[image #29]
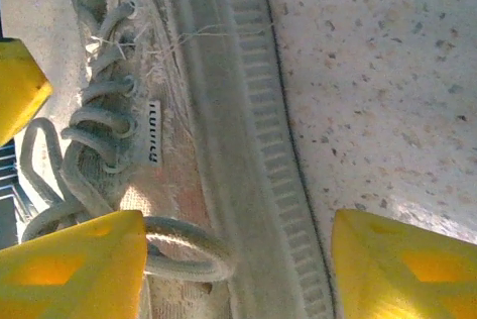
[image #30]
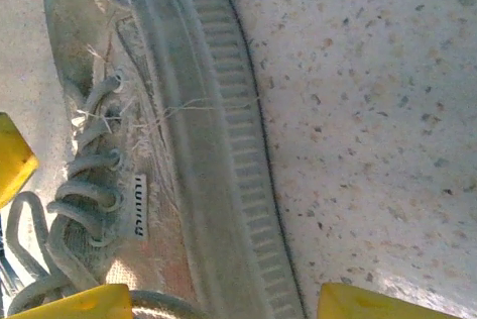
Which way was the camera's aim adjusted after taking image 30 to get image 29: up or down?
Down

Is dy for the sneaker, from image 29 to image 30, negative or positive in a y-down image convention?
Positive

